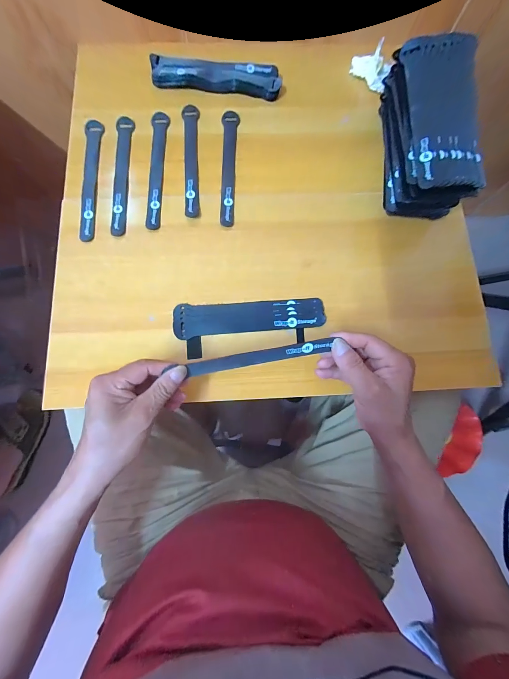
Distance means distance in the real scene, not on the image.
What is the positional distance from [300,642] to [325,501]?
0.603 feet

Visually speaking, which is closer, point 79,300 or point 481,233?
point 79,300

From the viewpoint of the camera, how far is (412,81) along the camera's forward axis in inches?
13.39

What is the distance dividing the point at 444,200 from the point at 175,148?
388mm

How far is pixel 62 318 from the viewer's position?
356 mm

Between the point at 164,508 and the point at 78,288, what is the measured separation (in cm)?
32.2

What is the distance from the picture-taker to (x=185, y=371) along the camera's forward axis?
292mm

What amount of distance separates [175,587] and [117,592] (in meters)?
0.14

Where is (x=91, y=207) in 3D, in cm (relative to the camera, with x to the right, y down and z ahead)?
(-23.5, -19.0, 39.6)

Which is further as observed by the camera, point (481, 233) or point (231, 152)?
point (481, 233)

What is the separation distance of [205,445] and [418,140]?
20.47 inches

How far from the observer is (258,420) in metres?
0.83

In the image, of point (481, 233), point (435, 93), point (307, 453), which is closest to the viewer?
point (435, 93)

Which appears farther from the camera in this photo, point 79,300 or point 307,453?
point 307,453

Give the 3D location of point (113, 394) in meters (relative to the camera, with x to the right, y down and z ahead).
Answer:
(-0.131, 0.051, 0.255)

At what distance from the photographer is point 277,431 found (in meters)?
0.82

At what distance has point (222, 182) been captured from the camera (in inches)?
16.19

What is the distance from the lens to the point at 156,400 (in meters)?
0.27

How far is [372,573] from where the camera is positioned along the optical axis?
0.36 m

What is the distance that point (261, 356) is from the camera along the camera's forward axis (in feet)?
1.01

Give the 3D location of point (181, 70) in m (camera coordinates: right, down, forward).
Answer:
(-0.113, -0.418, 0.426)

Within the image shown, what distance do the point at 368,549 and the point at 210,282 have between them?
412 mm

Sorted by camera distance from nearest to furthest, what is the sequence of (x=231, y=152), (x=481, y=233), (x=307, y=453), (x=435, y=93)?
(x=435, y=93)
(x=231, y=152)
(x=307, y=453)
(x=481, y=233)
